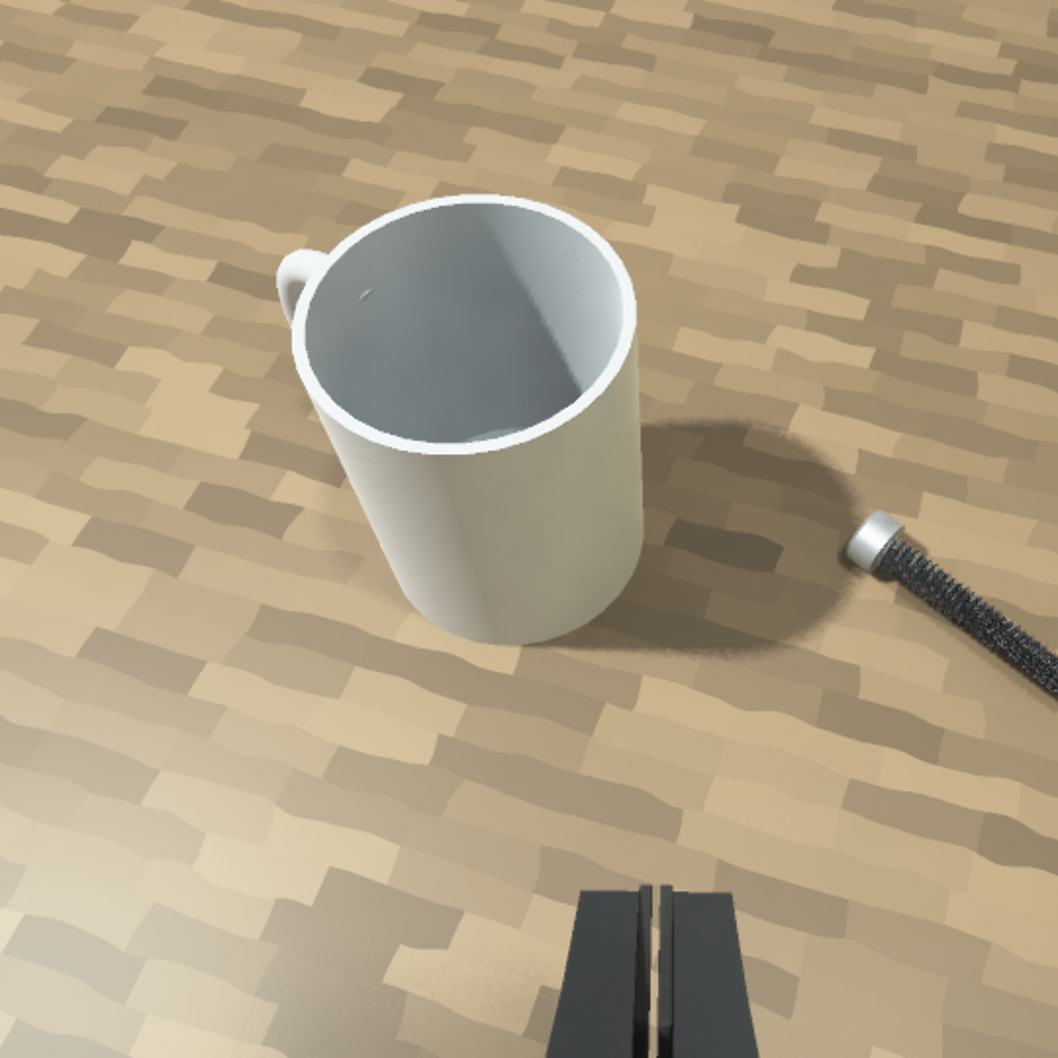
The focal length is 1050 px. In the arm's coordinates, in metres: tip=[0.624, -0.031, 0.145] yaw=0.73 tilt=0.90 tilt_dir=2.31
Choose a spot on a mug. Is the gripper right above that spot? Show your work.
Mug: at (471, 367)
Spot straight below the gripper: (660, 1043)
Gap right in the image ≈ -0.063 m
Gap up in the image ≈ 0.187 m
Image right, in the arm's axes = (cos(yaw), sin(yaw)) = (cos(0.73), sin(0.73)) = (0.745, 0.667)
Image up, in the arm's axes = (-sin(yaw), cos(yaw)) = (-0.667, 0.745)
Move = gap right × image right + gap up × image up = -0.063 × (0.745, 0.667) + 0.187 × (-0.667, 0.745) = (-0.172, 0.097) m
Target = tip + move = (0.624, -0.031) + (-0.172, 0.097) = (0.452, 0.066) m
Length of the move = √((-0.172)² + 0.097²) = 0.197 m
Lined up (within 0.02 m)? 0.197 ≥ 0.02, so no
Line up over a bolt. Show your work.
Bolt: at (959, 604)
Spot straight below the gripper: (660, 1043)
Gap right in the image ≈ 0.087 m
Gap up in the image ≈ 0.120 m
Image right, in the arm's axes = (cos(yaw), sin(yaw)) = (cos(0.73), sin(0.73)) = (0.745, 0.667)
Image up, in the arm's axes = (-sin(yaw), cos(yaw)) = (-0.667, 0.745)
Move = gap right × image right + gap up × image up = 0.087 × (0.745, 0.667) + 0.120 × (-0.667, 0.745) = (-0.015, 0.147) m
Target = tip + move = (0.624, -0.031) + (-0.015, 0.147) = (0.609, 0.116) m
Length of the move = √((-0.015)² + 0.147²) = 0.148 m
Lined up to begin with (within 0.02 m)? 0.148 ≥ 0.02, so no
